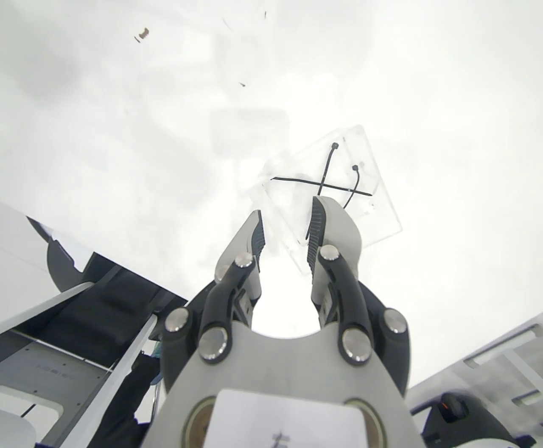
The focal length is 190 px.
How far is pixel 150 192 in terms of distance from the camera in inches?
7.27

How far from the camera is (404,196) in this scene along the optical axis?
187mm

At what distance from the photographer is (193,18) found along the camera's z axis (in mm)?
138

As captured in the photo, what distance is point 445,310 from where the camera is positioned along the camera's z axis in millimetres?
239

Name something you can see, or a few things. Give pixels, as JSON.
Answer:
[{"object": "clear tray", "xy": [382, 211]}]

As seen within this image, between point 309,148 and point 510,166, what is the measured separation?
188 millimetres

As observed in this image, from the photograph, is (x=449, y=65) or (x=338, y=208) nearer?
(x=338, y=208)

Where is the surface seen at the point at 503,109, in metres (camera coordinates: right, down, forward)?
(0.182, -0.084, 0.159)

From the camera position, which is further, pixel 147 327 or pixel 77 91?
pixel 147 327

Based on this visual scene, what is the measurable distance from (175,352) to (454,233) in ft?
0.84

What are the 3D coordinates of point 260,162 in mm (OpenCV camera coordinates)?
(-25, -44, 175)

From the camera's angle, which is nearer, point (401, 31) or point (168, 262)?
point (401, 31)

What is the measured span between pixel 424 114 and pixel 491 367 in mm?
2083

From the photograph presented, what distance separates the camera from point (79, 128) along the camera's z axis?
164mm

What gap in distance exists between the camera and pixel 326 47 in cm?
14.4

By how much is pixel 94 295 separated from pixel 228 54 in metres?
0.69

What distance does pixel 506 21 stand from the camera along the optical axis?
13.7 cm

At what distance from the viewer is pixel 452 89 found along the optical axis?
15.4 centimetres
